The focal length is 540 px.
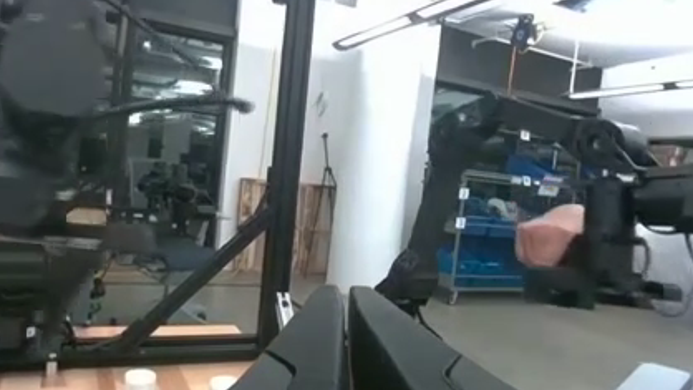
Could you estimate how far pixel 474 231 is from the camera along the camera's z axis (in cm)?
469.4

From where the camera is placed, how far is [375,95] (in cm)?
402.2

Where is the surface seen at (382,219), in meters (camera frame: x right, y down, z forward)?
(0.258, 0.187, 4.012)

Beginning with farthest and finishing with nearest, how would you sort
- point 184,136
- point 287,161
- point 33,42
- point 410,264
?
point 184,136
point 410,264
point 287,161
point 33,42

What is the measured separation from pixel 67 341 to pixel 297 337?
759 millimetres

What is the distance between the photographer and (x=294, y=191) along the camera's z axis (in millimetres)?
815

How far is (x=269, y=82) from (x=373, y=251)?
1.758 m

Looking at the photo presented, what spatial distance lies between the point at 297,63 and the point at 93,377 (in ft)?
1.683

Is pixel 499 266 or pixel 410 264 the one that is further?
pixel 499 266

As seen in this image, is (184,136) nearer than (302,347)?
No

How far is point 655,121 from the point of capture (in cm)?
514.1

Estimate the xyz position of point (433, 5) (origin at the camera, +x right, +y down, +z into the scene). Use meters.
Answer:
(0.539, -1.181, 3.452)

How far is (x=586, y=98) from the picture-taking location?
536.6cm

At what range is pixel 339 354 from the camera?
7.4cm

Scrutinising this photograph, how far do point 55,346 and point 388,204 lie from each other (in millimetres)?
3406

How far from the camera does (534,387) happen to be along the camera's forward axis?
2.901 meters

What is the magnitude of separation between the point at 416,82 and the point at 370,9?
652 mm

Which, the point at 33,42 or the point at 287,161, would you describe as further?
the point at 287,161

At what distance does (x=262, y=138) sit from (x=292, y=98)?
3.922m

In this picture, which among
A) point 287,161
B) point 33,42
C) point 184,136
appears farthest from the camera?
point 184,136

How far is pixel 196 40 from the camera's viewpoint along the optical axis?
4.466 m

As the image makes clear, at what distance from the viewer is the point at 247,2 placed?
15.032 ft

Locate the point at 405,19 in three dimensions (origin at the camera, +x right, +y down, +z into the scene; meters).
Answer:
(0.391, -1.183, 3.706)
